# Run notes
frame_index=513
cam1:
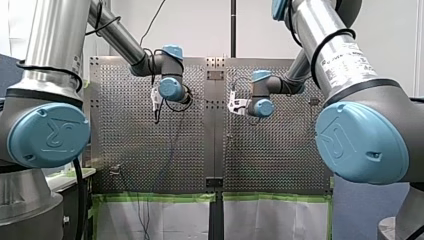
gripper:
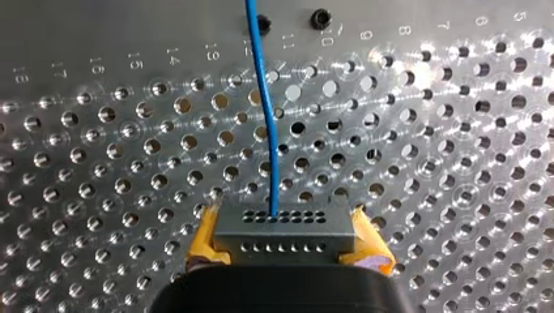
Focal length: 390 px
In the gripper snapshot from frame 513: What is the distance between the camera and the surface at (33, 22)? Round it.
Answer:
20 centimetres
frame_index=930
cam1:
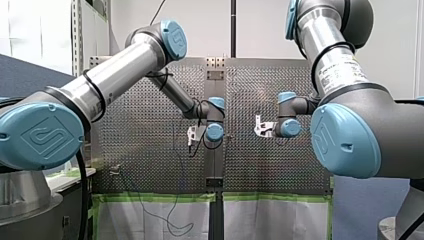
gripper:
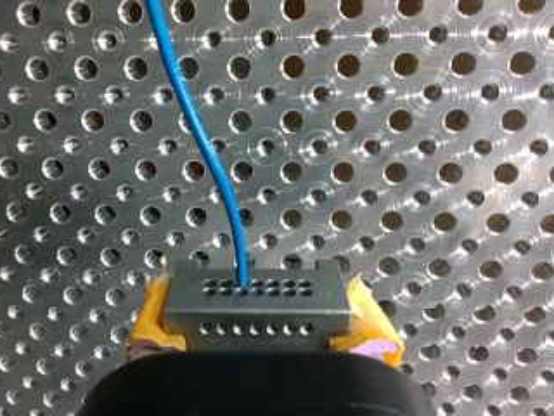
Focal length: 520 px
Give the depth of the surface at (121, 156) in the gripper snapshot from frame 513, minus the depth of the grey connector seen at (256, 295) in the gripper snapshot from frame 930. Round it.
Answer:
9 centimetres
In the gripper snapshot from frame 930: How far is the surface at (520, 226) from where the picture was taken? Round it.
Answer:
21 centimetres
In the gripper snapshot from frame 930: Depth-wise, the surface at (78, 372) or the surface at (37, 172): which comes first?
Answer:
the surface at (37, 172)
